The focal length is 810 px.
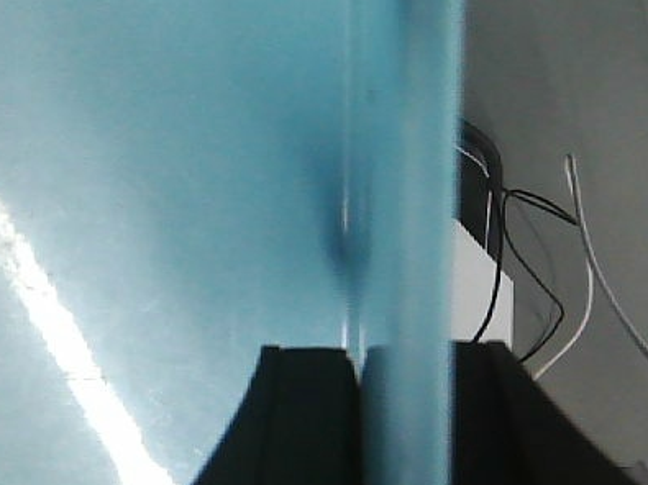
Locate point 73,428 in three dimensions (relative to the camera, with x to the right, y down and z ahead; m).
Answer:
(-0.053, 0.039, 0.178)

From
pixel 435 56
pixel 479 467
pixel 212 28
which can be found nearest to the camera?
pixel 479 467

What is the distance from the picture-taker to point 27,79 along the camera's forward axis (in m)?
0.153

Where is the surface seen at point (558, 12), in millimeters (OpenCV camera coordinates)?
(288, -284, 964)

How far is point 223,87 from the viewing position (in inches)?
5.95

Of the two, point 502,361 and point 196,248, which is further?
point 196,248

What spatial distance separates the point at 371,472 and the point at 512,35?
99.0 centimetres

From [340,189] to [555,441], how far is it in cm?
7.5

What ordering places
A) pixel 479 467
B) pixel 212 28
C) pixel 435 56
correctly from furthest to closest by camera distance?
pixel 212 28 → pixel 435 56 → pixel 479 467

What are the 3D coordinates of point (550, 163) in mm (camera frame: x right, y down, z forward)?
(295, -104, 1036)

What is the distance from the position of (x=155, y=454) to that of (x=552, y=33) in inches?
35.92

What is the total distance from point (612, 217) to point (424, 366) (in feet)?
3.374

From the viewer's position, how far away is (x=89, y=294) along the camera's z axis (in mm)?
166

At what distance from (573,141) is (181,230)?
93.6 centimetres

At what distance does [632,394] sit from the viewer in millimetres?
1266

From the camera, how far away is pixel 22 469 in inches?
7.18

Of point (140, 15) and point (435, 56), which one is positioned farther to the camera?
point (140, 15)

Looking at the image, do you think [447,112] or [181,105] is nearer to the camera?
[447,112]

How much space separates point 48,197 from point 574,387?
4.160 ft

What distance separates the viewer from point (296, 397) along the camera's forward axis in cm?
10.0

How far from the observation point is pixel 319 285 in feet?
0.523

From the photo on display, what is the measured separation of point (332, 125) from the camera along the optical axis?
0.479 feet

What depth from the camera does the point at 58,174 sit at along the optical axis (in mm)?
159
